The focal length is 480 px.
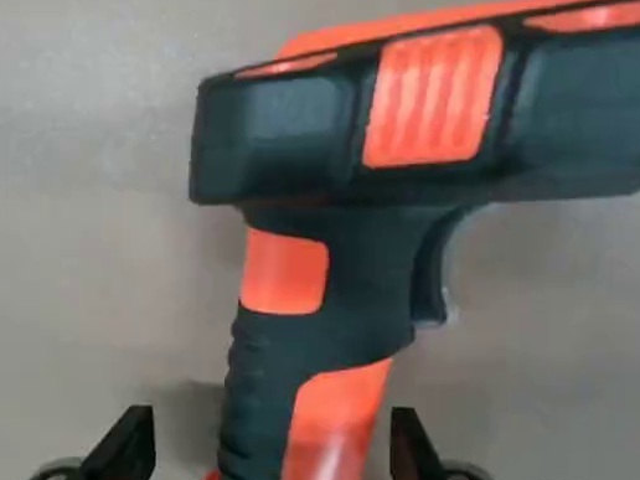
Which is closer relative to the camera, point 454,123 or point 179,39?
point 454,123

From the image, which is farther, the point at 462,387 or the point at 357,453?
the point at 462,387

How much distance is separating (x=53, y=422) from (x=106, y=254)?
0.069m

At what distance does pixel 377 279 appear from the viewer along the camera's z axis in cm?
10.9

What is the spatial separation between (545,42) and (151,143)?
11.6cm

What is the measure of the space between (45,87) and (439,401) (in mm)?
168

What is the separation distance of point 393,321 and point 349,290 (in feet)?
0.047

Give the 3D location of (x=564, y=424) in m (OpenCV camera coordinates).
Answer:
(0.087, 0.066, 0.170)

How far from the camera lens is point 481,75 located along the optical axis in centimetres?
8.6

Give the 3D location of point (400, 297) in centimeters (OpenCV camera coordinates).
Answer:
(1.9, 1.3, 11.3)

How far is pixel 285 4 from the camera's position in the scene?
0.147 metres

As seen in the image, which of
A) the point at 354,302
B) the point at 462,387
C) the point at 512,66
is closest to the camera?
the point at 512,66

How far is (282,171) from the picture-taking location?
96mm

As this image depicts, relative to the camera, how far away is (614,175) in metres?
0.087

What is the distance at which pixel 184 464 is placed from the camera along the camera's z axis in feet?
0.570

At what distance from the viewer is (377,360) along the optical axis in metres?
0.119

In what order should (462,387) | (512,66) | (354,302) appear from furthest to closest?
(462,387) → (354,302) → (512,66)

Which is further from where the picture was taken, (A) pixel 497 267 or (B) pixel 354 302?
(A) pixel 497 267

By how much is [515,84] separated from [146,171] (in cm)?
11.5

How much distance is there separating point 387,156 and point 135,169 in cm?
9.7

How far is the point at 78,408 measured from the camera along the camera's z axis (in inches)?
6.71

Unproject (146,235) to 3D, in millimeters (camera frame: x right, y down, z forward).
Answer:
(-58, -2, 159)

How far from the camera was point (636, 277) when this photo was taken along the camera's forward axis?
0.160 metres
